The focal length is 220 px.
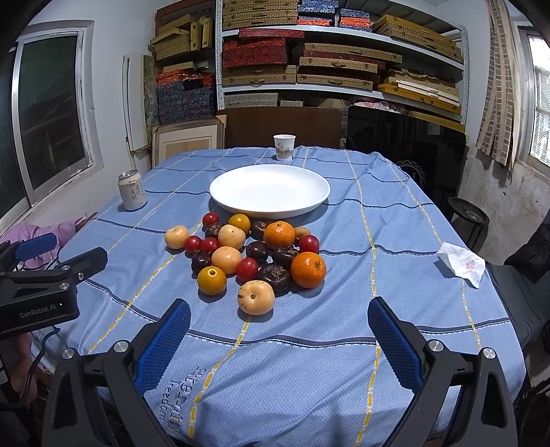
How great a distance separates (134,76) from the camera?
3.773ft

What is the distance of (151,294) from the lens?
25.3 cm

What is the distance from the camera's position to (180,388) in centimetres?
14.7

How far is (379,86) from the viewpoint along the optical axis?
1219mm

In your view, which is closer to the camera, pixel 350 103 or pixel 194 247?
pixel 194 247

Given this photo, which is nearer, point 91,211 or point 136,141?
point 91,211

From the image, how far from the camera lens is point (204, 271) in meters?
0.250

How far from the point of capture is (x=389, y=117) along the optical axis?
1211 mm

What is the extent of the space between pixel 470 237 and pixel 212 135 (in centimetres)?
204.1

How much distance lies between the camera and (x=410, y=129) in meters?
1.214

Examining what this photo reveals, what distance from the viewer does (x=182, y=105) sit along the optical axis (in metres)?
1.519

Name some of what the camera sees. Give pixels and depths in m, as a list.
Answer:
- crumpled tissue (461,265): 0.249 m
- empty white plate (269,190): 0.507 m
- paper cup (283,146): 0.697 m

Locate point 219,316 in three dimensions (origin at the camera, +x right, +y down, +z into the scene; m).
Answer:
(-0.064, 0.106, 0.232)

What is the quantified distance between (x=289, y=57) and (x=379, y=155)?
1.058 meters

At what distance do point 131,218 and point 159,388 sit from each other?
0.405 m

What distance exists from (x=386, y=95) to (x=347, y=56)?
0.397m

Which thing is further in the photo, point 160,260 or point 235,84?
point 235,84

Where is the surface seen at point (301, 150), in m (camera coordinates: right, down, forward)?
(0.103, -0.287, 0.826)
